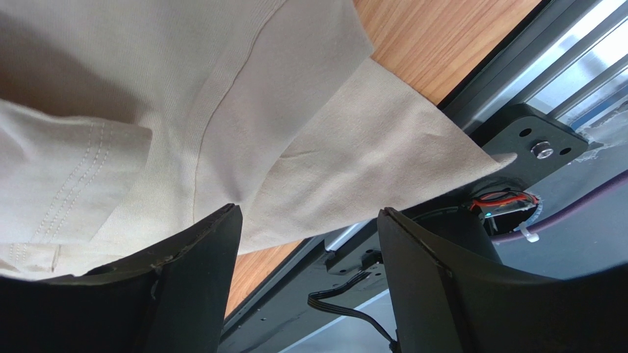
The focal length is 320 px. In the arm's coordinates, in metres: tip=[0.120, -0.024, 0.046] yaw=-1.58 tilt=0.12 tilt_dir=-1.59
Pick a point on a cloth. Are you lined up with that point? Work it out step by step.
Cloth: at (214, 72)
Where the gripper would land: (301, 159)
Offset right in the picture ≈ -0.034 m
Offset up in the picture ≈ 0.055 m
Picture right, in the arm's axes = (cos(yaw), sin(yaw)) = (cos(-1.58), sin(-1.58)) = (-0.009, -1.000)
Picture up, in the arm's axes = (-sin(yaw), cos(yaw)) = (1.000, -0.009)
Move = offset right × picture right + offset up × picture up = -0.034 × (-0.009, -1.000) + 0.055 × (1.000, -0.009) = (0.055, 0.034) m
Target = tip + move = (0.120, -0.024) + (0.055, 0.034) = (0.175, 0.010) m
Distance to move = √(0.055² + 0.034²) = 0.065 m
Lined up (within 0.02 m)? 0.065 ≥ 0.02, so no
